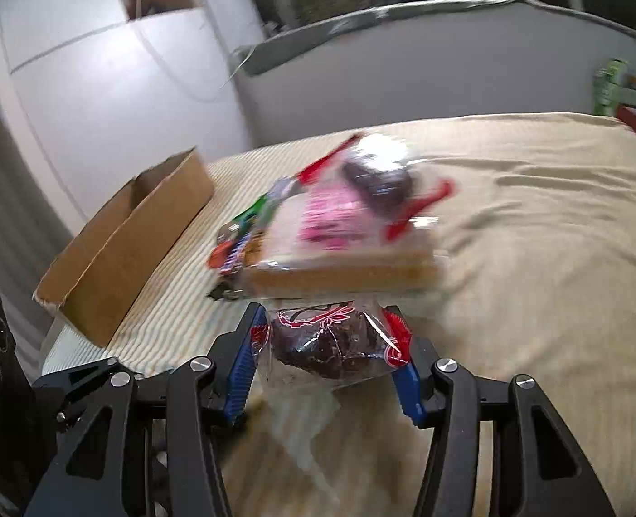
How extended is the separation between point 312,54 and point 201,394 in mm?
769

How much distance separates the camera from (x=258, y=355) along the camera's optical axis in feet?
0.332

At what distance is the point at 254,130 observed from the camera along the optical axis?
2.610 feet

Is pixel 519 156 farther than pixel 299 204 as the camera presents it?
Yes

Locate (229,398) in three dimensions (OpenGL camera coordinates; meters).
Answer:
(-0.026, -0.041, -0.072)

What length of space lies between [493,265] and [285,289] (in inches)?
4.74

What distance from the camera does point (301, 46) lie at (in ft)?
1.887

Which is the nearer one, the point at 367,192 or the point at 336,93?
the point at 367,192

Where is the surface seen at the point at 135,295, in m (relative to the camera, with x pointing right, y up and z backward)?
(-0.174, -0.038, -0.225)

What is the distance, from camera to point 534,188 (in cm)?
16.4

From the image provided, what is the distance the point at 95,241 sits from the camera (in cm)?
30.0

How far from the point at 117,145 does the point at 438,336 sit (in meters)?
0.567

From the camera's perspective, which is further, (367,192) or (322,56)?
(322,56)

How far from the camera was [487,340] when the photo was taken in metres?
0.110

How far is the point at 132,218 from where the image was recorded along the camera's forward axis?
0.214m

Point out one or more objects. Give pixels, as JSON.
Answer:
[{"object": "clear-wrapped dark brownie pack", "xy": [323, 342]}]

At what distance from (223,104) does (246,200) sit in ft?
1.794

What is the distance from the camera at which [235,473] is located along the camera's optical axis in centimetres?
10.0
